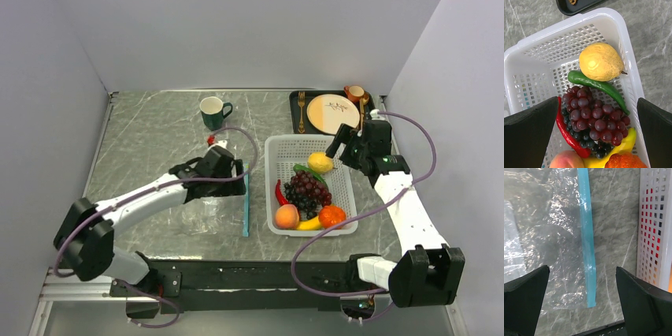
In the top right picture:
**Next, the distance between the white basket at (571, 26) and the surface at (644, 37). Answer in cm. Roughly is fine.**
around 15 centimetres

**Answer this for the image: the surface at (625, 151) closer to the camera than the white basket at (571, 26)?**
no

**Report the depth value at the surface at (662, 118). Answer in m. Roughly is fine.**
around 0.08 metres

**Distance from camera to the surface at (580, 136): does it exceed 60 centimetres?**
no

